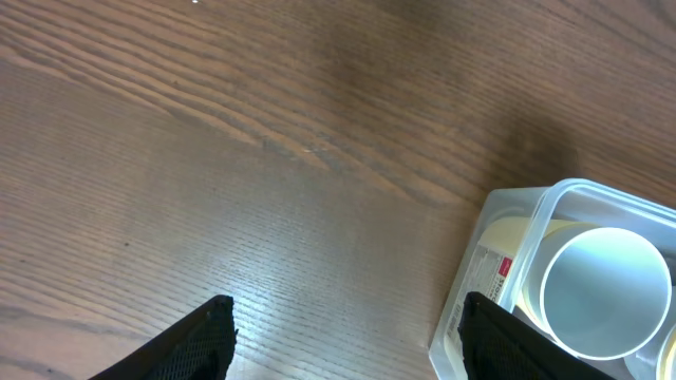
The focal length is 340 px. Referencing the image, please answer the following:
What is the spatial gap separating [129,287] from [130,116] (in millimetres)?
142

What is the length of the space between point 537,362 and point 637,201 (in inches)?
7.91

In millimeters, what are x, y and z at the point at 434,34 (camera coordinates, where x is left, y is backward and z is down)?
(-80, -290, -133)

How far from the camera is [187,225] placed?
0.285 m

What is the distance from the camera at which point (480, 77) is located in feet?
0.967

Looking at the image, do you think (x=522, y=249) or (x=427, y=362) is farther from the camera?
(x=427, y=362)

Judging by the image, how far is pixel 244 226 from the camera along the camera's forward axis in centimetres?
28.8

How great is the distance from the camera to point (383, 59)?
0.289 meters

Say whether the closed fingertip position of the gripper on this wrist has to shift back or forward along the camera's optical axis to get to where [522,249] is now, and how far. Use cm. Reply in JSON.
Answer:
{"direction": "forward", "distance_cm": 11.3}

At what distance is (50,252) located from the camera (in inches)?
10.97

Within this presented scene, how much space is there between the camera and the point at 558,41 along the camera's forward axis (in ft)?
0.977

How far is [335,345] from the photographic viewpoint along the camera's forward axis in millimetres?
298

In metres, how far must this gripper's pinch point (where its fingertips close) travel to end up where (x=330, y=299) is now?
0.209

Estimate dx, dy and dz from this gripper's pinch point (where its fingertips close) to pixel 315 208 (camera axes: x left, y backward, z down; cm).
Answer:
(2.0, -19.6, -1.9)

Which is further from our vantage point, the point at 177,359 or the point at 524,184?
the point at 524,184

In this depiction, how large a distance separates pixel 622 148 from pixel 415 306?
0.235 meters

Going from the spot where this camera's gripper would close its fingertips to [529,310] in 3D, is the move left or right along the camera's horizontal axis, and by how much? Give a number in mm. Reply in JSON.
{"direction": "right", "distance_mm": 117}

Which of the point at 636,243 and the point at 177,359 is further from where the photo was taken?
the point at 636,243

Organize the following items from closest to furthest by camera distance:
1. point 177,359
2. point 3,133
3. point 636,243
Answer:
point 177,359
point 636,243
point 3,133

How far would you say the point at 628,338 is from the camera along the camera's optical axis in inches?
7.89

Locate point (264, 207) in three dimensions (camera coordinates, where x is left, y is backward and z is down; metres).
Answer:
(0.064, -0.288, 0.014)

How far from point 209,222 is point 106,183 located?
0.089 metres

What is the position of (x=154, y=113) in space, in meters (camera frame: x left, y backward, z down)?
(0.152, -0.279, -0.063)

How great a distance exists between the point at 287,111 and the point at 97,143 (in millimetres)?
157

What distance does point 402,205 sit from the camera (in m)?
0.296

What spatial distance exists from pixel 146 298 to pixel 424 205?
0.248 metres

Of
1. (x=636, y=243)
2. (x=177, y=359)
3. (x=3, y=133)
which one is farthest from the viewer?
(x=3, y=133)
